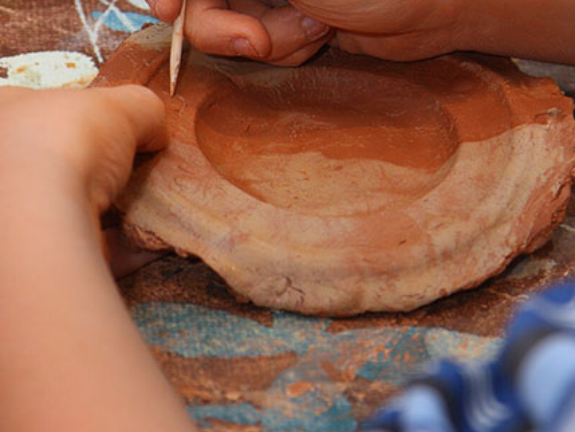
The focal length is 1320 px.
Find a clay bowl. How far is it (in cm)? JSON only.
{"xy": [347, 175], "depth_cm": 42.1}
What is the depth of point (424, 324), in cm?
39.1
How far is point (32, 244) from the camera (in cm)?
34.3
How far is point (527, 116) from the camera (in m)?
0.428
